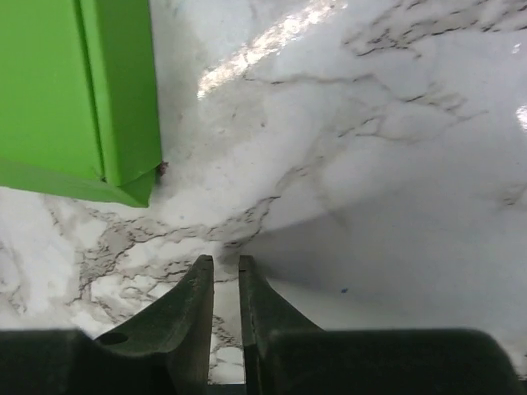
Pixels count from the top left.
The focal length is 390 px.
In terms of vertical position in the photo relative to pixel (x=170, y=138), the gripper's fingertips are further down.
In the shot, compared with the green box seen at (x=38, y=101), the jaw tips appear lower.
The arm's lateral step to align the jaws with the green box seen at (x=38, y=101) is 0.061 metres to the left.
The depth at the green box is 0.128 metres.
